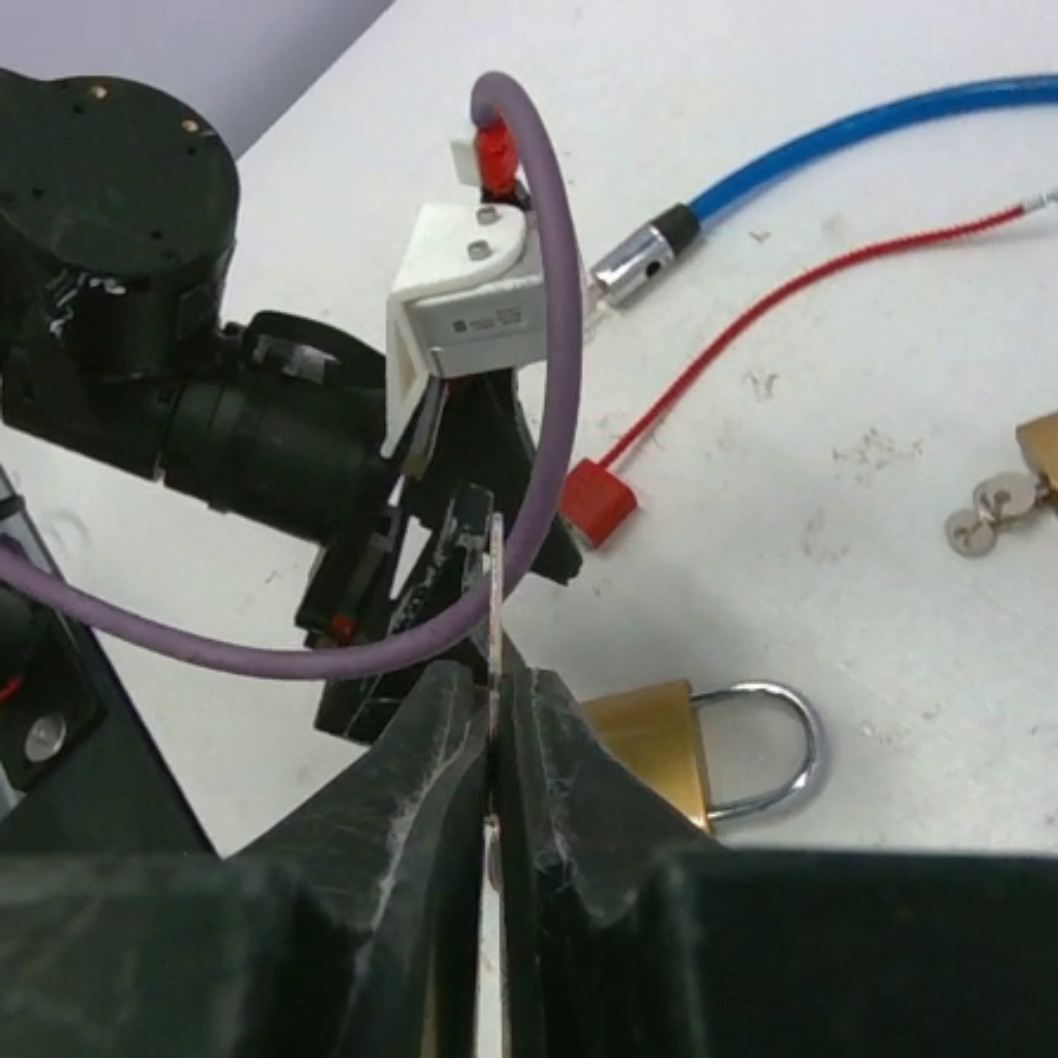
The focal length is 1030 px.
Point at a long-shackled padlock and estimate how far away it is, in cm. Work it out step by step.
Pixel: (640, 720)
Endpoints: (697, 694), (726, 819)
Size in the image = sqrt((726 - 697)^2 + (819 - 694)^2) = 128 px
Actual size ≈ 5.3 cm
Depth = focal length * actual size / size in the image = 1030 * 5.3 / 128 = 42.6 cm
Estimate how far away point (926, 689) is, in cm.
39.4
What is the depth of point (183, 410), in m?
0.298
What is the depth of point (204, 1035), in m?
0.034
